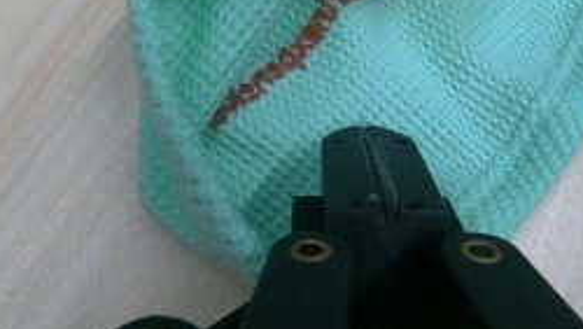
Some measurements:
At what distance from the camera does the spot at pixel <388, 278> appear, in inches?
Looks like 3.0 inches.
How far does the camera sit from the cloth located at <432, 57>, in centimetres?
The cloth located at <432, 57> sits about 12.4 centimetres away.
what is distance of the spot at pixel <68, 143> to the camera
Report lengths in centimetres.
It's roughly 11.6 centimetres from the lens.
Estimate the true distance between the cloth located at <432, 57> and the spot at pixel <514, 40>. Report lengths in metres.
0.023 metres or so.
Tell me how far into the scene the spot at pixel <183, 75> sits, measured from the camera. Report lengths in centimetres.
Somewhere near 9.8 centimetres.
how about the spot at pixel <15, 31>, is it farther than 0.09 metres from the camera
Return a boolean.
True
